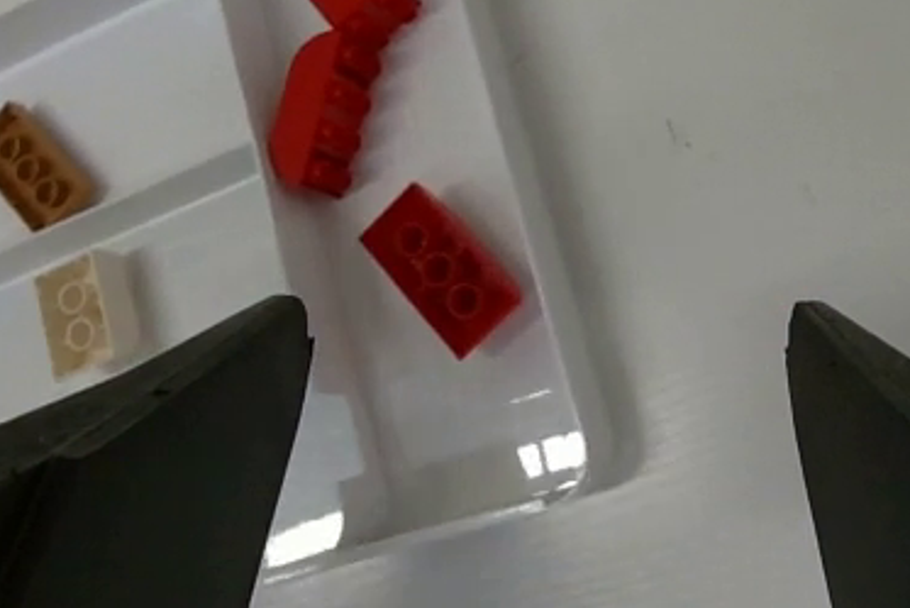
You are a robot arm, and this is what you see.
Which side of centre would the orange-brown brick at pixel [28, 164] appear on in a copy of this photo wrongly mirrored left-to-right twice, right or left?
Answer:
Left
Rotating the picture 90 degrees counterclockwise, which would sit farther right, the orange-brown brick at pixel [28, 164] or the tan brick at pixel [86, 308]?
Answer:
The tan brick
